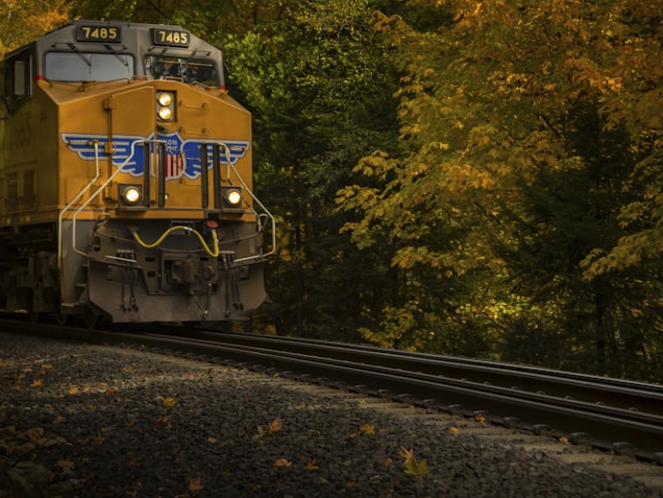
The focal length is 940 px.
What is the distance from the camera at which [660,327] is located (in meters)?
13.6

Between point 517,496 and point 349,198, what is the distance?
1427cm

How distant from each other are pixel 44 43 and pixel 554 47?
8.20m

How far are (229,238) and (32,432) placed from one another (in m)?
7.41

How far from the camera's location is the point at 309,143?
21.5m

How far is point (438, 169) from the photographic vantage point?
15.9 metres

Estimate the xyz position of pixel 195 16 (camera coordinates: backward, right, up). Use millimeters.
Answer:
(-22775, -3343, 5711)

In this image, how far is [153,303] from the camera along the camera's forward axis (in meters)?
13.1

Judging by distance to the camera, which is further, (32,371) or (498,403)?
(32,371)

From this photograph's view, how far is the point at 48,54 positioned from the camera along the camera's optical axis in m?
13.1

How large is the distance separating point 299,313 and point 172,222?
788cm

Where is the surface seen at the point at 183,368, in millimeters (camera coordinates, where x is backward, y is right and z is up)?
(-9898, -1557, -1252)

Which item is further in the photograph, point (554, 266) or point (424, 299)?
point (424, 299)

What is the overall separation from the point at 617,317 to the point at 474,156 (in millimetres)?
3726

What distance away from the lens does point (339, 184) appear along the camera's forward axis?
2007cm

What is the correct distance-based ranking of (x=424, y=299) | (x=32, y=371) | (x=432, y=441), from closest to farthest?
(x=432, y=441)
(x=32, y=371)
(x=424, y=299)

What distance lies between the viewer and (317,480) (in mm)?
5301

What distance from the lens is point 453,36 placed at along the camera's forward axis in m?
16.9

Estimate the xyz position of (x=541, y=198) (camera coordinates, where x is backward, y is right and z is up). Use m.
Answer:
(-13.30, 2.97, 0.71)

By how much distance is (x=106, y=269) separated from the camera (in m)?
12.7

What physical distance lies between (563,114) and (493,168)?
1604 mm

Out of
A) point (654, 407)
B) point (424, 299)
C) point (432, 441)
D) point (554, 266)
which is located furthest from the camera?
point (424, 299)

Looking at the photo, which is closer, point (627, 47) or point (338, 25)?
point (627, 47)
